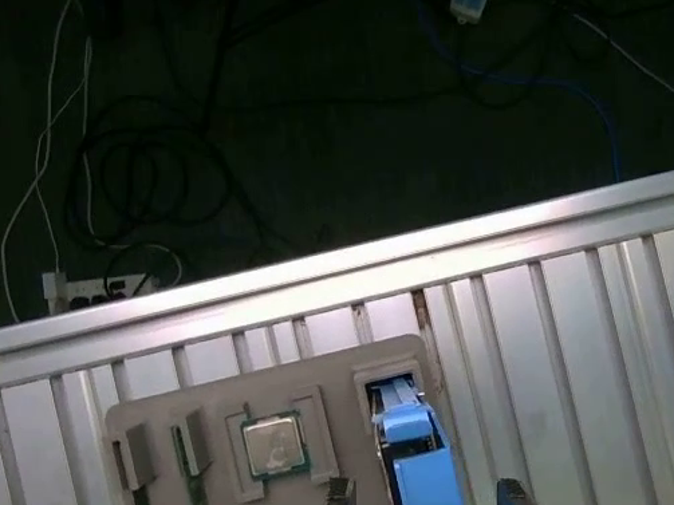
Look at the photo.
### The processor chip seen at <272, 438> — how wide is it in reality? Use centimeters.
approximately 3.3 centimeters

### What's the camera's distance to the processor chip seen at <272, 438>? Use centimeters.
approximately 32.1 centimeters

